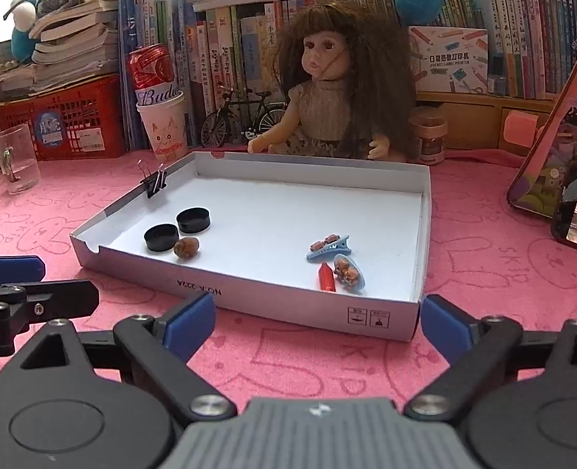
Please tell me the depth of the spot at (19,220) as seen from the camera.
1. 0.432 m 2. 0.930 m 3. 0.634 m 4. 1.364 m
1.
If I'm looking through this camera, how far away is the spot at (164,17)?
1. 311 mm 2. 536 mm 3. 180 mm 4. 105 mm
2.
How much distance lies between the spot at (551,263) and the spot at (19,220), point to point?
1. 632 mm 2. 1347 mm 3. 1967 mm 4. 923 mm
1.
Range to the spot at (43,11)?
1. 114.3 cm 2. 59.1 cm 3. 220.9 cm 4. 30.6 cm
2.
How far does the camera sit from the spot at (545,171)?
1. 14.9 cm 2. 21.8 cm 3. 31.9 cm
3.
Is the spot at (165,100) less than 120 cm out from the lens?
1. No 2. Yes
2.
